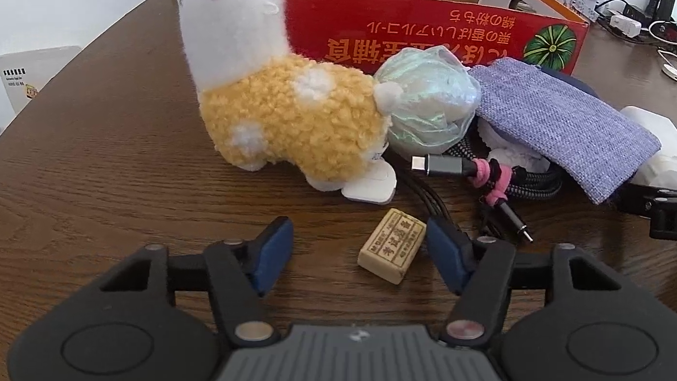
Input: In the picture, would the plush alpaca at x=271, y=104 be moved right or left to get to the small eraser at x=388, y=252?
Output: right
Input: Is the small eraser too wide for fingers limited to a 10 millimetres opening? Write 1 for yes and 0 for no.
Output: 1
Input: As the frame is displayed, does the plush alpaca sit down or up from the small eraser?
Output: up
